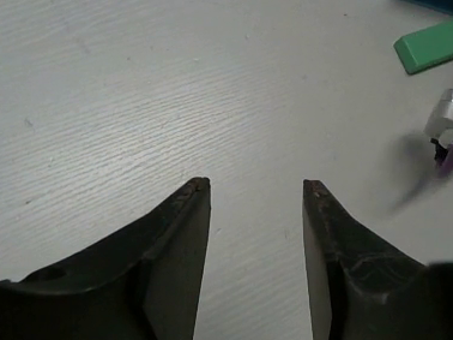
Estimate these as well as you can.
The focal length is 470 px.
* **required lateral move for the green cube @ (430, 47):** right
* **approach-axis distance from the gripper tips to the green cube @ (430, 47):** 8.7 inches
